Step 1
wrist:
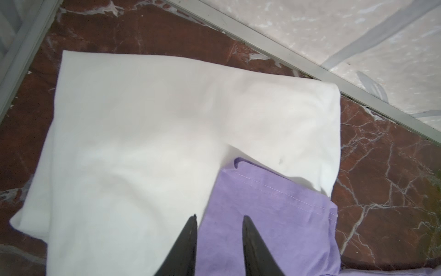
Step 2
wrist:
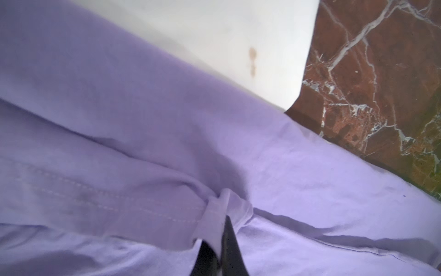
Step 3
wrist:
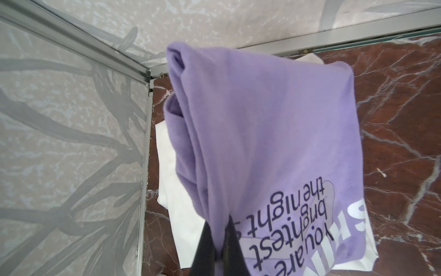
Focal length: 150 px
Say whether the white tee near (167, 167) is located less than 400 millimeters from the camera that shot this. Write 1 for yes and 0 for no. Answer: 1
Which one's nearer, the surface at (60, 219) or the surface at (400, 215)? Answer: The surface at (400, 215).
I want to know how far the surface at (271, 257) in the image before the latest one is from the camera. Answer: 153 millimeters.
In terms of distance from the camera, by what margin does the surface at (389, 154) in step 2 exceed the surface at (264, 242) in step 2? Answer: 36 millimeters.
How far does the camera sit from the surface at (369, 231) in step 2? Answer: 194 millimeters.
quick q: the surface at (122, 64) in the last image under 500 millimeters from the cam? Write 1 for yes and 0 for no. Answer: 1
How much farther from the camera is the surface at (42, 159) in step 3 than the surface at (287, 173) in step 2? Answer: 111 millimeters.
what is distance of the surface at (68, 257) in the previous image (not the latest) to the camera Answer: 106 millimeters.
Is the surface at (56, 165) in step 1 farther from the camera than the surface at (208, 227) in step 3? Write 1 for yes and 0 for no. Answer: 1
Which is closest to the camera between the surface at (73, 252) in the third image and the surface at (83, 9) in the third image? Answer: The surface at (83, 9) in the third image.
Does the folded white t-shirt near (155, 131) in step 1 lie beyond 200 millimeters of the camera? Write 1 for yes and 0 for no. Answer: 0
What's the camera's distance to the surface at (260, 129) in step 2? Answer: 114 millimeters.
